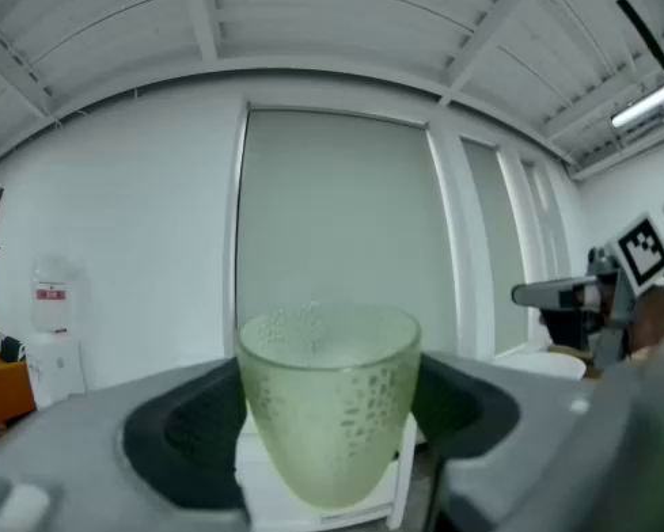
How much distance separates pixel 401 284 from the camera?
143.9 cm

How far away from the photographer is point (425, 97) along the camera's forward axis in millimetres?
1646

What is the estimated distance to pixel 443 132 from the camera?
1.598m

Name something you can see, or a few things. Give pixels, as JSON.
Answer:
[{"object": "frosted green glass cup", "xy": [329, 402]}]

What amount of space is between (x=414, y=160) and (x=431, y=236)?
701 mm

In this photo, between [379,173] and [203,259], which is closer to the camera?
[203,259]

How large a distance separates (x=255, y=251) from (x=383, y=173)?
115.7 cm

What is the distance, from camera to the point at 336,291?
133.5 cm

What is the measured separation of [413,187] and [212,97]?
5.933ft

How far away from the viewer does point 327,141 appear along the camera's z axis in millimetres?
1470

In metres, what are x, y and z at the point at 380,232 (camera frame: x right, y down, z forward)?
(0.356, -0.240, 1.458)

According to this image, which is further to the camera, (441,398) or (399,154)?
(399,154)

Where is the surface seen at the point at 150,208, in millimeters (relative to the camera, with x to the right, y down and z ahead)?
(-1154, -361, 992)

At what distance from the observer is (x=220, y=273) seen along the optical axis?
3.485 feet

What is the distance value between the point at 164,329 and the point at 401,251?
5.341 ft

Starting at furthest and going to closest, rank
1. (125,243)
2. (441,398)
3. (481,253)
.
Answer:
(481,253)
(125,243)
(441,398)

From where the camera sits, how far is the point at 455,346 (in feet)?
4.869

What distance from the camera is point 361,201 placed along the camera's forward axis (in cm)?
146.2
